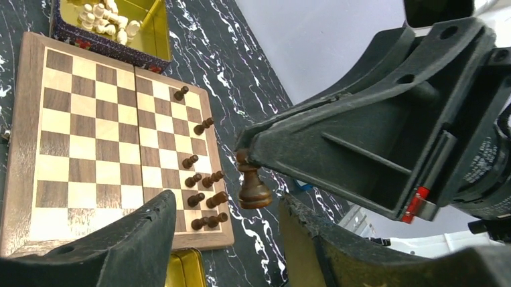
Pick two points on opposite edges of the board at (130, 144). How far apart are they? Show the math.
Actual span: about 28.7 cm
Opposite edges: (9, 144), (216, 144)
Apparent span = 216 - 9 = 207 px
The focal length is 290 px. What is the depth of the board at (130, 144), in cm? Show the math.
Distance from the camera = focal length * actual span / apparent span = 290 * 28.7 / 207 = 40.2 cm
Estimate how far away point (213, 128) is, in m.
0.517
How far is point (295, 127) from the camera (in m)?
0.127
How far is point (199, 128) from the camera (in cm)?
47.9
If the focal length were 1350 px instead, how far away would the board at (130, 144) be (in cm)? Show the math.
Distance from the camera = focal length * actual span / apparent span = 1350 * 28.7 / 207 = 187.2 cm
